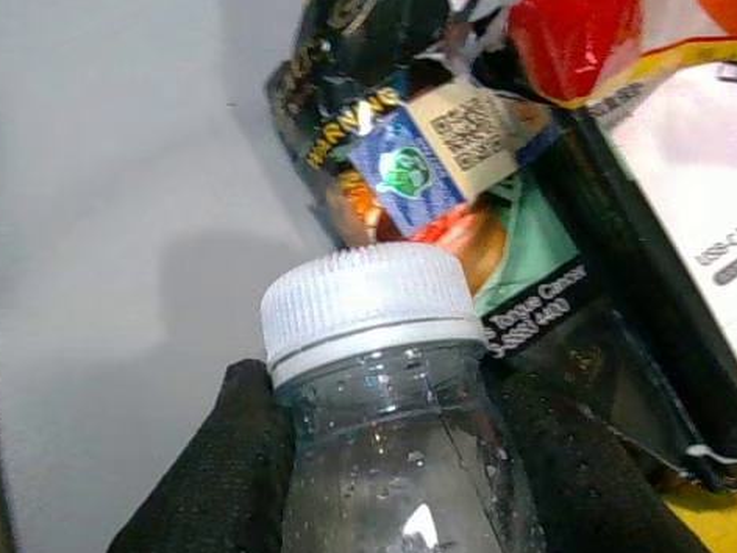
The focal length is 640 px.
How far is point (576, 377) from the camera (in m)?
0.103
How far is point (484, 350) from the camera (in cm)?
9.6
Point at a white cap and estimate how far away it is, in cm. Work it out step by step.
Pixel: (356, 300)
Endpoints: (263, 328), (466, 284)
Span in the image = sqrt((466 - 263)**2 + (328 - 284)**2) = 208 px
Real span ~ 3.1 cm
Distance from the camera = focal length * real span / span in the image = 640 * 3.1 / 208 = 9.5 cm
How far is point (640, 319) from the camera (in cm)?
10.1
